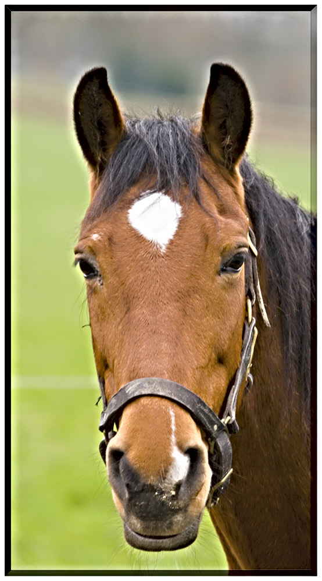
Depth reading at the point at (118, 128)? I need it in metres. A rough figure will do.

1.2 m.

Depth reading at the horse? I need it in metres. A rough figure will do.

1.1 m.

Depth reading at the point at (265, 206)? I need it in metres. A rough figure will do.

1.3 m.

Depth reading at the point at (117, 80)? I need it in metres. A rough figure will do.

1.5 m.

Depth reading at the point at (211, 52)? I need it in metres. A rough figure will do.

1.5 m.

